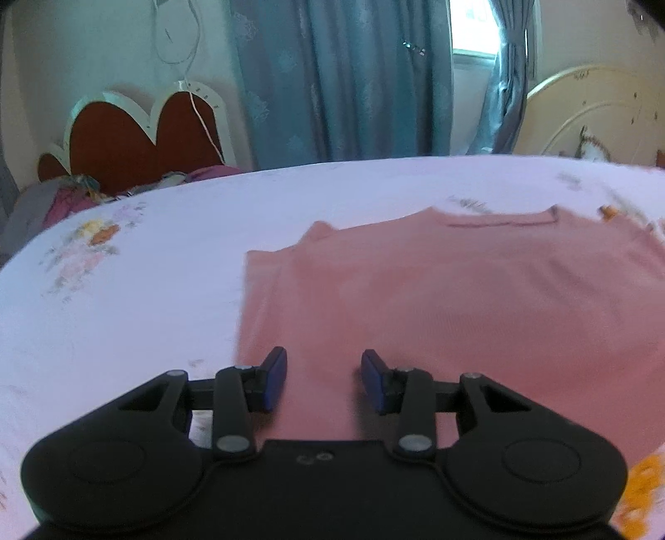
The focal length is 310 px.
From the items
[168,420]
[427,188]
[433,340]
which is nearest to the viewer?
[168,420]

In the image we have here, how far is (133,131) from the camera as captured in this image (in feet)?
3.765

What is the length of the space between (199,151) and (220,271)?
1.211 metres

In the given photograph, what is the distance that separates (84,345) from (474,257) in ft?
1.194

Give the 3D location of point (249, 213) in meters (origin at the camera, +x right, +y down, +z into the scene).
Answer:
(-0.094, -0.085, 0.368)

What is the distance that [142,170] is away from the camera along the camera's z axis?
1264 millimetres

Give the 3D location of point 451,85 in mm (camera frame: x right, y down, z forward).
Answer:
(484, -759, 949)

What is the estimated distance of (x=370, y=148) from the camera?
119.3 cm

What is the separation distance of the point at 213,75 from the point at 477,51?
1.161 metres

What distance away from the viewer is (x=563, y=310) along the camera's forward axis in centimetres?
18.8

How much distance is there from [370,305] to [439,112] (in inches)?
44.75

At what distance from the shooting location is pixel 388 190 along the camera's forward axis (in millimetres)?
378

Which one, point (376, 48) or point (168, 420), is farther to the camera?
point (376, 48)

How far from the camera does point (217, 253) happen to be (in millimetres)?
307

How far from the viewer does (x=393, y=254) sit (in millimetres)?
265

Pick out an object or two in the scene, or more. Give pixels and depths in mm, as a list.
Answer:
- pink shirt [457, 298]: 213 mm

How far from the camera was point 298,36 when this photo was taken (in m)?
0.896

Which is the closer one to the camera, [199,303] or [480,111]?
[199,303]
